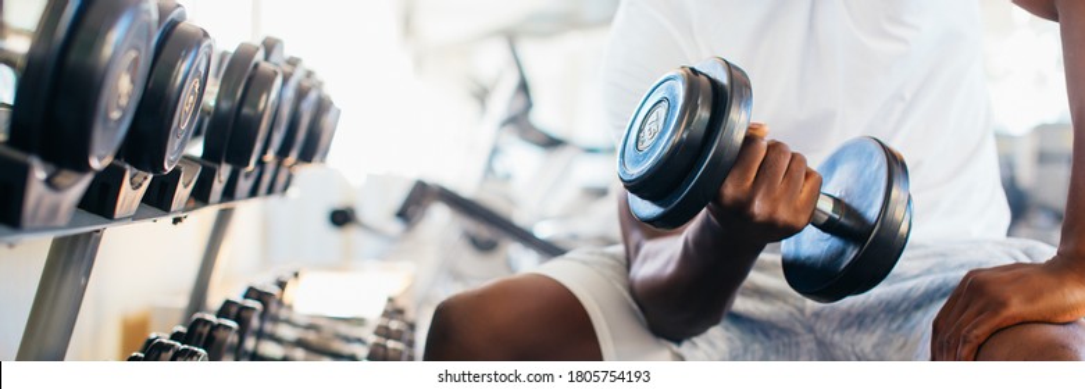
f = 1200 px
Camera-to-dumbbell weight plate at (x=667, y=125) range?
=> 101.5 centimetres
Guess how far the black weight plate at (x=713, y=152) is from the lens.
=> 98.5 centimetres
Please determine how far apart the dumbbell weight plate at (x=667, y=125) and the black dumbbell at (x=710, y=147) are.
=> 4.6 centimetres
I'm wondering how far pixel (x=877, y=221) is from the black weight plate at (x=713, y=152).
=> 18.3 centimetres
please estimate depth for pixel (x=848, y=314)
=> 133.2 centimetres
Could you tell me how far apart pixel (x=616, y=307) and pixel (x=848, y=314) really are?
=> 25.7 centimetres
camera to the black dumbbell at (x=710, y=147) distance pls
=> 98.9 centimetres
Could you estimate how far pixel (x=616, y=307) is from the camera?
=> 135.3 centimetres
